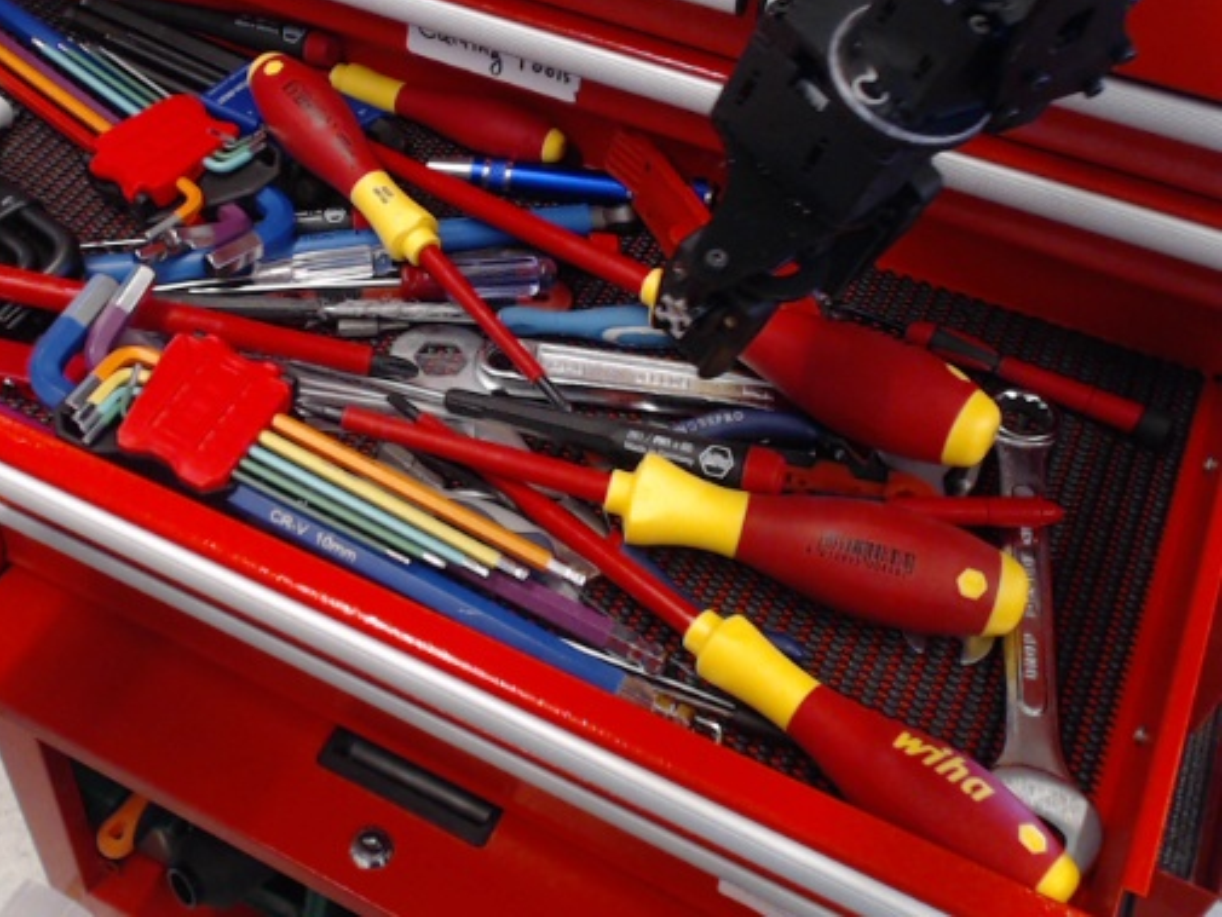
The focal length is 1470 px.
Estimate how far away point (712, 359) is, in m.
0.39
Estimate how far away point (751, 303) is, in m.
0.37
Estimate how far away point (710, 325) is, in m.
0.38
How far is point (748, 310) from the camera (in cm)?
37.0
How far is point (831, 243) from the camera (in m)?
0.43
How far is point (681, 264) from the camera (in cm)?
37.8
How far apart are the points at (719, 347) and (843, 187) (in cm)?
5.4
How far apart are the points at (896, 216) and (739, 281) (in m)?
0.07
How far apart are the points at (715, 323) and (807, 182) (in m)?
0.04
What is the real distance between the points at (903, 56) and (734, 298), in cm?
7.6
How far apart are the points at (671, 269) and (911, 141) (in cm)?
7.6
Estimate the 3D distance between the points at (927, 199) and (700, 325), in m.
0.08
